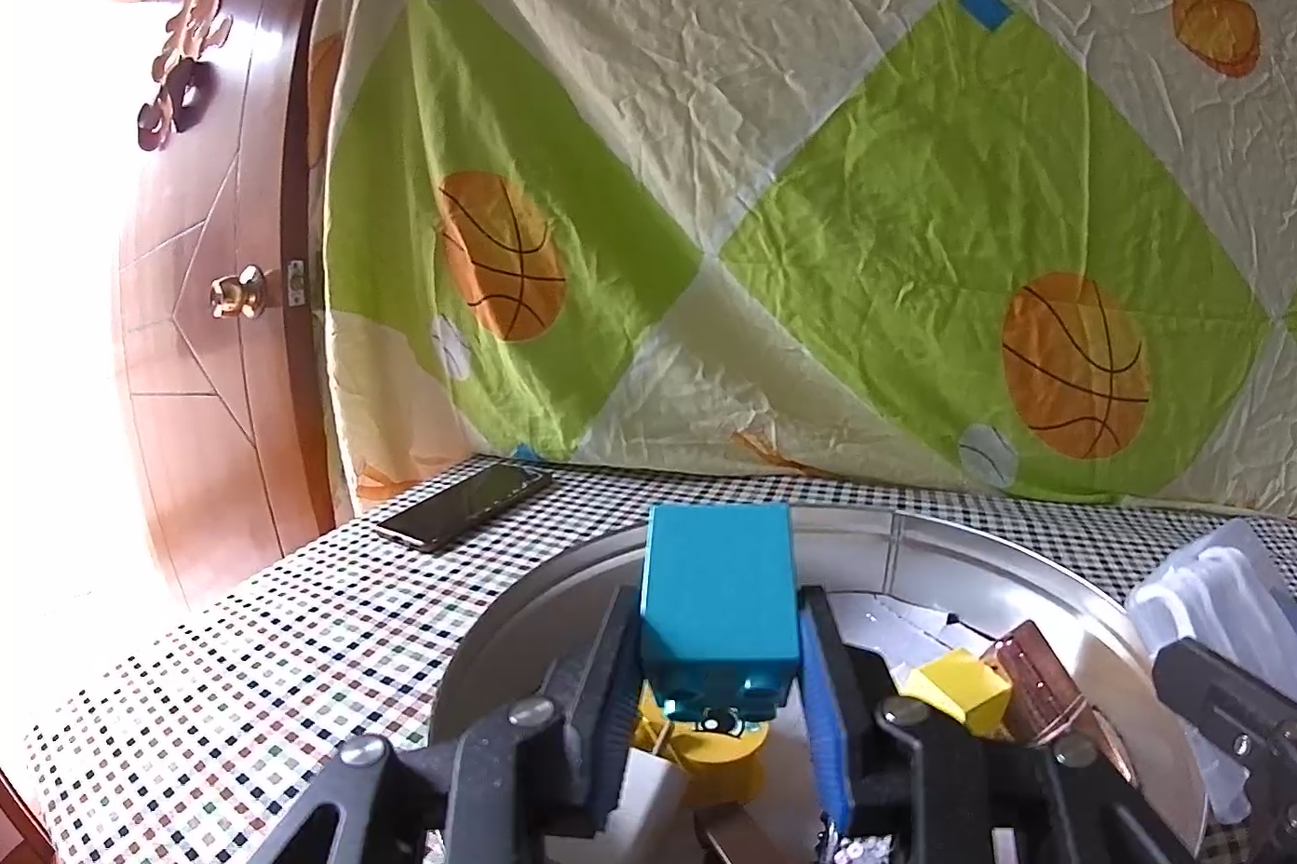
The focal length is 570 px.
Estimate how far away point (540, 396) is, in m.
0.49
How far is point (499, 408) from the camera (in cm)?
51.6
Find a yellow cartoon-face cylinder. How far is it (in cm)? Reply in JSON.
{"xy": [726, 755], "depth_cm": 17.1}
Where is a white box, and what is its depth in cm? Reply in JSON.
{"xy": [633, 830], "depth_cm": 14.1}
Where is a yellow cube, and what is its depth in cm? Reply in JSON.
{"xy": [959, 690], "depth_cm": 16.4}
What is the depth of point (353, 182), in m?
0.45
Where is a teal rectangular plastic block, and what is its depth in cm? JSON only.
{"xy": [719, 597], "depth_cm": 11.1}
